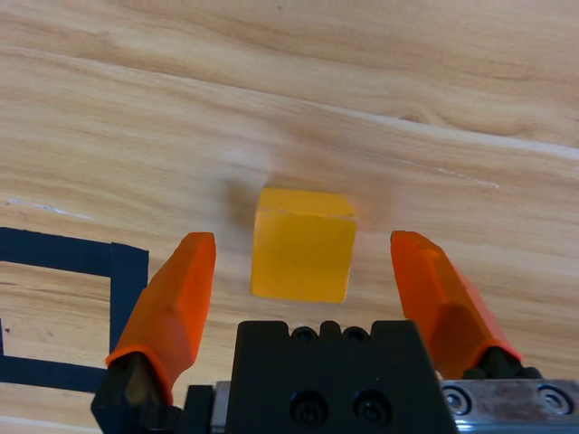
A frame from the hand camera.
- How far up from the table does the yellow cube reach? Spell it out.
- Four centimetres.
